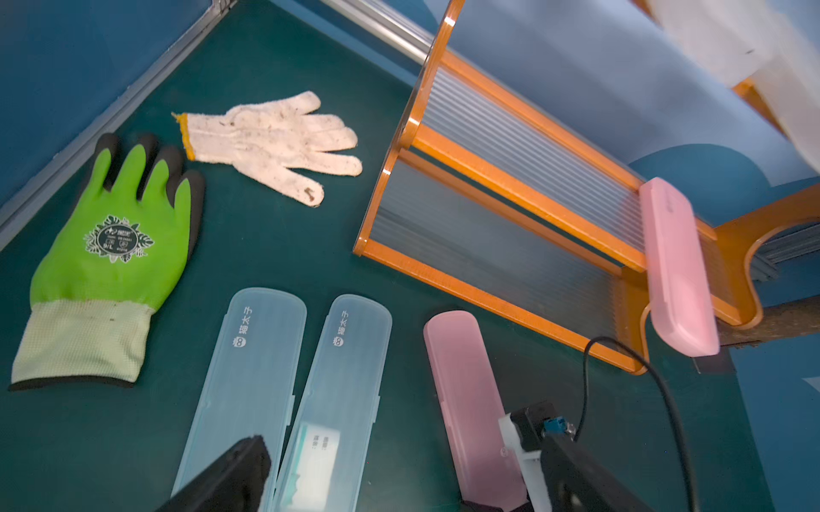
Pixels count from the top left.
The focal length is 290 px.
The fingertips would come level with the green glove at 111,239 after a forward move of 18.3 cm.
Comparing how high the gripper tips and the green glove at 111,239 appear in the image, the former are lower.
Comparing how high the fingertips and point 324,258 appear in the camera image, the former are lower.
